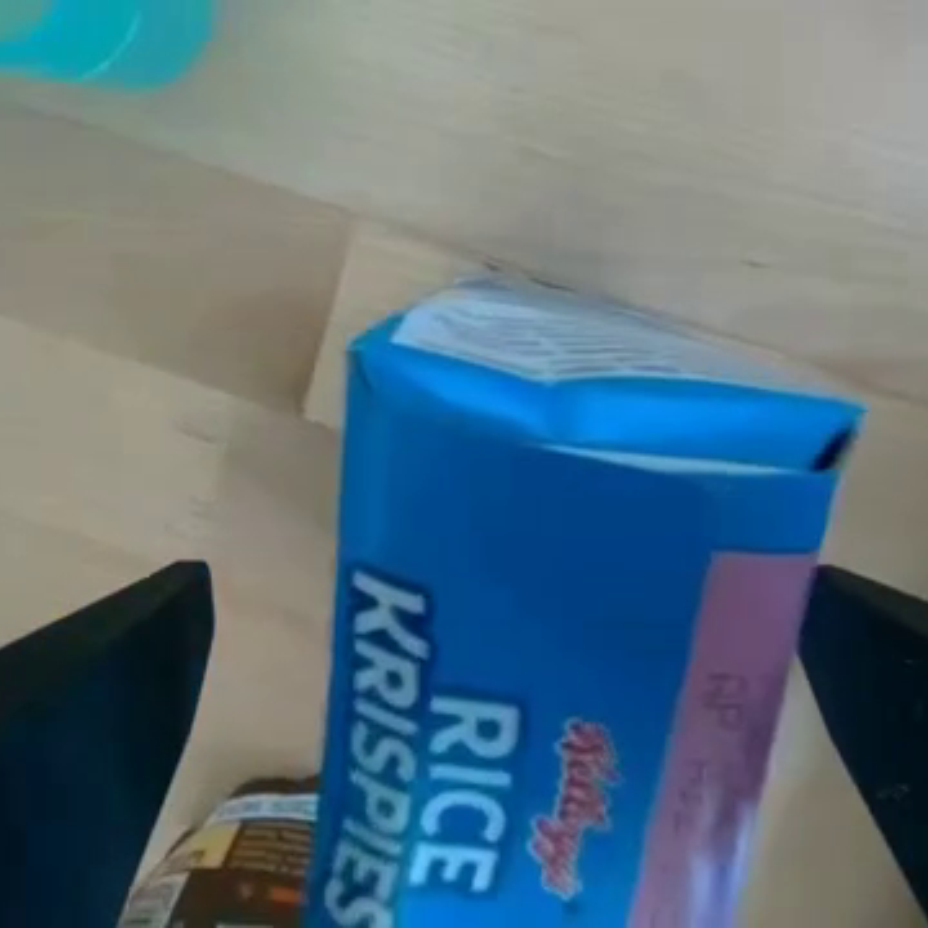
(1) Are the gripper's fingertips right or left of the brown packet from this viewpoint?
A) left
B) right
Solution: B)
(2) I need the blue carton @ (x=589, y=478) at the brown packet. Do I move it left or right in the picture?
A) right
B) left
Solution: B)
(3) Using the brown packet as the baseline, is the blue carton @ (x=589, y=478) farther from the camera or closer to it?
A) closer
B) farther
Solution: A)
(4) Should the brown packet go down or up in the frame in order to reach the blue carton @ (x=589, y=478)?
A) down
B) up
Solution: B)
